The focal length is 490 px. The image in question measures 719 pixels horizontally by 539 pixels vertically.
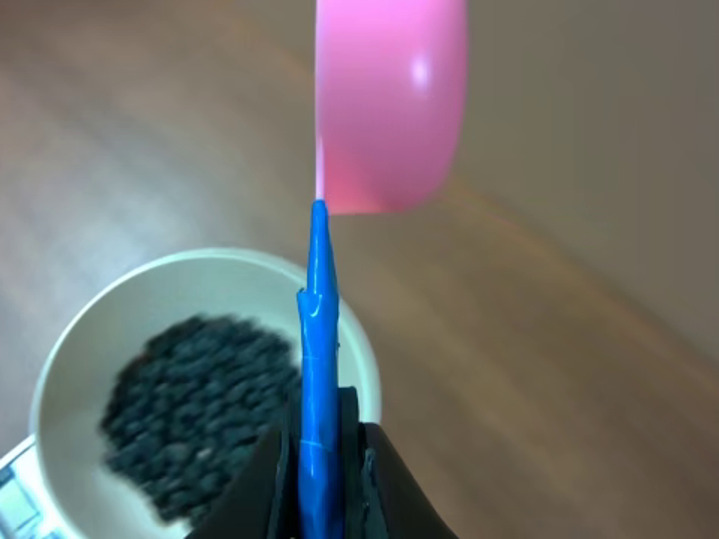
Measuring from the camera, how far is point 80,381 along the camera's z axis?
0.253m

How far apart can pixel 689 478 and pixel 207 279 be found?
1.225 ft

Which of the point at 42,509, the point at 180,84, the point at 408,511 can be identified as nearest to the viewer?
the point at 408,511

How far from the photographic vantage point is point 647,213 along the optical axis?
0.387 meters

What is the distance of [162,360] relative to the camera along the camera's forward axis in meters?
0.285

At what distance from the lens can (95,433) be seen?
261mm

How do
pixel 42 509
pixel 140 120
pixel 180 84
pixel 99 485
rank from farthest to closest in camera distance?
pixel 180 84, pixel 140 120, pixel 42 509, pixel 99 485

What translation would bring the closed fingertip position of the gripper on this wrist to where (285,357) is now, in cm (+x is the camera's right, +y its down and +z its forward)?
(-4.0, 2.1, 21.1)

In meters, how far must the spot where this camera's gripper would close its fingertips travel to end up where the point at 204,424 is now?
0.199

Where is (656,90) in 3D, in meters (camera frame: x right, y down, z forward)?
(0.197, -0.119, 0.333)

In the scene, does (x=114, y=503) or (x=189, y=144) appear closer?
(x=114, y=503)

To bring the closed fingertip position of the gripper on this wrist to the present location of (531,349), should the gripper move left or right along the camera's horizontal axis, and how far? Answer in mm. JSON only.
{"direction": "right", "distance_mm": 145}

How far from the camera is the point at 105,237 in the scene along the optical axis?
38.8 cm

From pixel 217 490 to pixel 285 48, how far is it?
0.478m

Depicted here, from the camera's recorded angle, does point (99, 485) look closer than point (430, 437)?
Yes

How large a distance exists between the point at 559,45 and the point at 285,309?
272mm

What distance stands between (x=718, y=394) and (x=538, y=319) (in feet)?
0.500

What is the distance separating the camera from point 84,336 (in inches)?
9.92

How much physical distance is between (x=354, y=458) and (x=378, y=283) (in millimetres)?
329

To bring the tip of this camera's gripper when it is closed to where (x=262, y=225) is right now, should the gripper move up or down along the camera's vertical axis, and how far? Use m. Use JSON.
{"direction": "up", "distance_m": 0.073}

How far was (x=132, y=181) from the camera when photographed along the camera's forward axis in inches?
16.61

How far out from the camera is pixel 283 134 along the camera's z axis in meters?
0.483

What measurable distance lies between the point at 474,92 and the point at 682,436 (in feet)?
1.054

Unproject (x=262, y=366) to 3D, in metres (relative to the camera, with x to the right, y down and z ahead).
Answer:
(-0.060, 0.059, 0.296)

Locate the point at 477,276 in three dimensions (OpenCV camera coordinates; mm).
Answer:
(102, 6, 431)

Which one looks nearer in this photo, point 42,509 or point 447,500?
point 42,509

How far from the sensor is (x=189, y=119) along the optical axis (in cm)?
47.3
